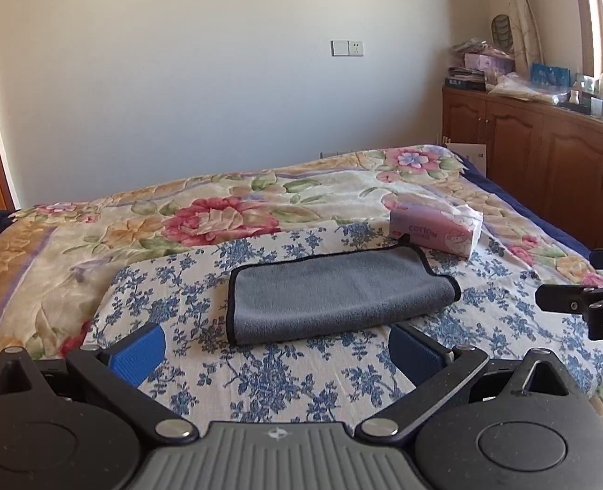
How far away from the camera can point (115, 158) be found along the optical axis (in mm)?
1550

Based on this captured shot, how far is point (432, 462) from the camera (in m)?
0.050

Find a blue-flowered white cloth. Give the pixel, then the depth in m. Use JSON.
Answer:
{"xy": [275, 380], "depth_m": 0.340}

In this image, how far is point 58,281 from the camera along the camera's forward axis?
1.794ft

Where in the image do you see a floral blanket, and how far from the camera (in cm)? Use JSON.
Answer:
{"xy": [206, 211], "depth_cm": 81.3}

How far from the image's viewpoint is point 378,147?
6.031ft

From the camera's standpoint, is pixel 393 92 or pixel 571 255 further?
pixel 393 92

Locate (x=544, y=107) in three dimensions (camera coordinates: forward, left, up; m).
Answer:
(1.075, -0.994, 0.550)

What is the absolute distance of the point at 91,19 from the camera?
1.190m

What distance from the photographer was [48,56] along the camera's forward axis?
120.1 centimetres

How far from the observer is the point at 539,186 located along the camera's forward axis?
3.995ft

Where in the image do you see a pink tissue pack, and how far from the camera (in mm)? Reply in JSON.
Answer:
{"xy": [435, 228], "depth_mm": 547}

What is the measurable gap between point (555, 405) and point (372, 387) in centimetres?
28.6

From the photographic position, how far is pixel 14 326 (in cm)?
41.7

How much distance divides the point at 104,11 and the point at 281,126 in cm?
109.8

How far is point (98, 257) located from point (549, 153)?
1566mm

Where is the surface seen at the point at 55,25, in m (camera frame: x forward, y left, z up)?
(1.134, 1.191, 1.099)

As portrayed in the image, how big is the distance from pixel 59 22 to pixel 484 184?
6.421 feet

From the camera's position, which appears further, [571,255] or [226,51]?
[226,51]

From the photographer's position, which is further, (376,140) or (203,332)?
(376,140)
